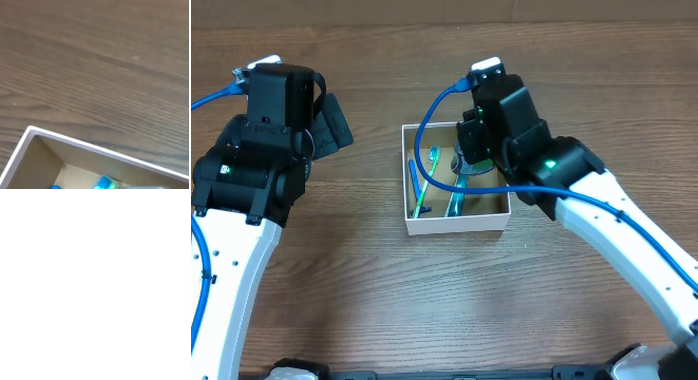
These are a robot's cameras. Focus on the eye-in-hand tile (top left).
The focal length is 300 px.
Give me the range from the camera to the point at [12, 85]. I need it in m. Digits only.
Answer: 0.402
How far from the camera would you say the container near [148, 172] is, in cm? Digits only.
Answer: 23.1
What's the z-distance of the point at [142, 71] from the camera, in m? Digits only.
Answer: 0.381
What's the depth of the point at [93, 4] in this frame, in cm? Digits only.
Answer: 45.2
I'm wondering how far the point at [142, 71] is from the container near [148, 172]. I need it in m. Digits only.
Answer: 0.177
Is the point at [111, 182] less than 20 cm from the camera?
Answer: No.
